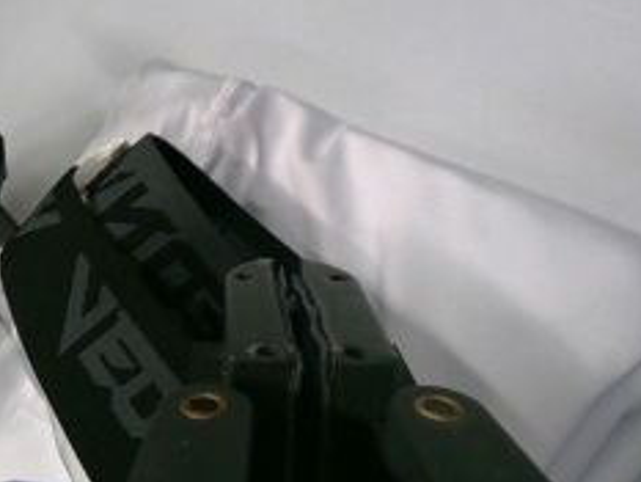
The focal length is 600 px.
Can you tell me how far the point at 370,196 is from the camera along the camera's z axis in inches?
7.73

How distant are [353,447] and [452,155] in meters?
0.131

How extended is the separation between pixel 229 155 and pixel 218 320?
0.339 feet

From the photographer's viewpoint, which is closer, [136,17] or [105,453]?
[105,453]

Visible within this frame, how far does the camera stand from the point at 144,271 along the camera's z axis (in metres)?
0.142

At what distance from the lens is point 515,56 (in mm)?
203

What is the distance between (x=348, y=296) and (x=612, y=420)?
0.251ft

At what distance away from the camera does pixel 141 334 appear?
0.121 meters

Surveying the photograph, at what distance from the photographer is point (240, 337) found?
82 millimetres

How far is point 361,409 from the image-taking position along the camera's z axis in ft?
0.256

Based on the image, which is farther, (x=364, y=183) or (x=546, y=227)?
(x=364, y=183)

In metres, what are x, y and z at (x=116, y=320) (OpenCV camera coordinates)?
(-0.045, 0.018, 0.127)

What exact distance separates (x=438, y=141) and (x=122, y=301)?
0.379 feet

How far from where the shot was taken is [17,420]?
214 millimetres

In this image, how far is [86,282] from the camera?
13.9 centimetres

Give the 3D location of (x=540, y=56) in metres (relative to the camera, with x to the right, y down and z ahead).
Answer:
(0.066, -0.057, 0.199)

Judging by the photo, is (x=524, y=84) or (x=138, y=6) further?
(x=138, y=6)
